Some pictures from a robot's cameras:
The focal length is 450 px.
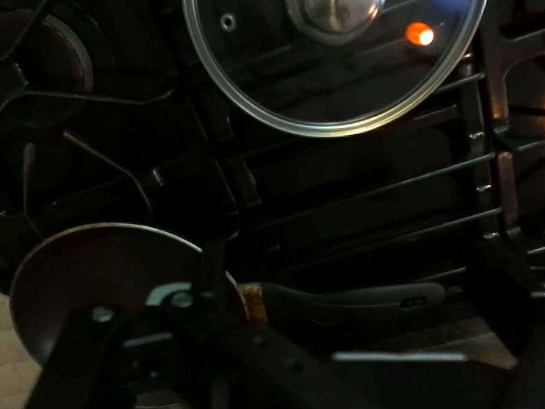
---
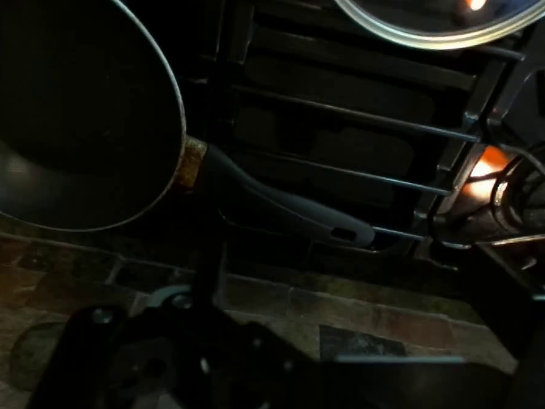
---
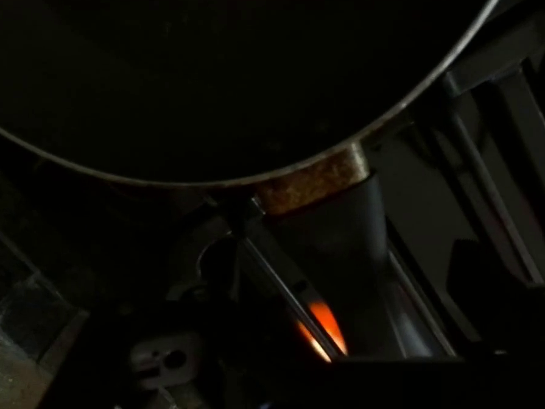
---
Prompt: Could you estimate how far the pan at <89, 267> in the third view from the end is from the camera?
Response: 15.0 inches

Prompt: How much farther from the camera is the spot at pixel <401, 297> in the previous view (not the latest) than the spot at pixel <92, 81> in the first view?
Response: 6.8 inches

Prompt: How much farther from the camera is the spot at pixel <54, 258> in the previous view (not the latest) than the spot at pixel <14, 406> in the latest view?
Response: 9.8 inches

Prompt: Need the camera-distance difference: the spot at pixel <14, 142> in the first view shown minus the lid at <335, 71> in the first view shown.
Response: 2.1 inches

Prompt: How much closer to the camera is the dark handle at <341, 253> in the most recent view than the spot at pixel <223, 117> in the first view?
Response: 8.2 inches

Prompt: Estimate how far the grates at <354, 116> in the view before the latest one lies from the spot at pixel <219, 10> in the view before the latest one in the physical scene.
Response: 5.2 inches

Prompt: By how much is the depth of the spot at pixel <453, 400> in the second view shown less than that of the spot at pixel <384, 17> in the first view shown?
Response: 8.6 inches

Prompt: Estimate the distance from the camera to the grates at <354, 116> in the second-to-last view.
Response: 14.5 inches

